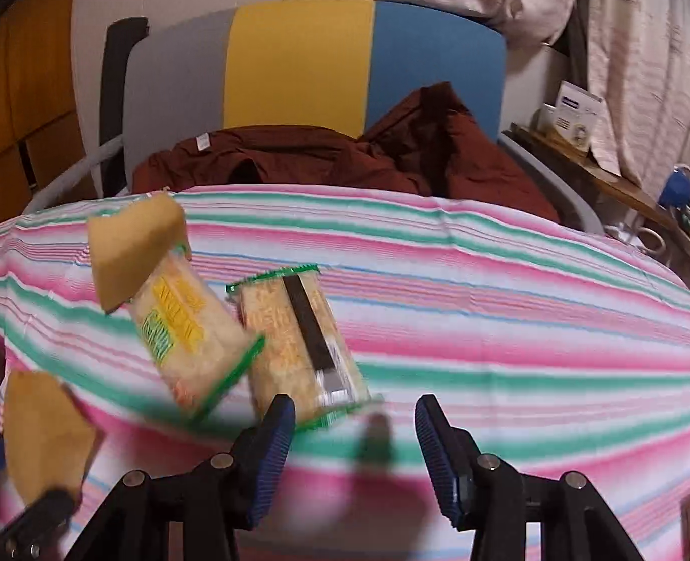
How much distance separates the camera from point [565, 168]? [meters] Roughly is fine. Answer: 0.69 m
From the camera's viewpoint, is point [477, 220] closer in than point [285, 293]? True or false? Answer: False
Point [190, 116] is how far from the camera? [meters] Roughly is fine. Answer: 0.71 m
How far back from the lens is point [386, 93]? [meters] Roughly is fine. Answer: 0.68 m
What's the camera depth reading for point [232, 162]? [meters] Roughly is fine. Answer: 0.62 m
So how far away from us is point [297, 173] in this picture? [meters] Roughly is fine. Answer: 0.68 m
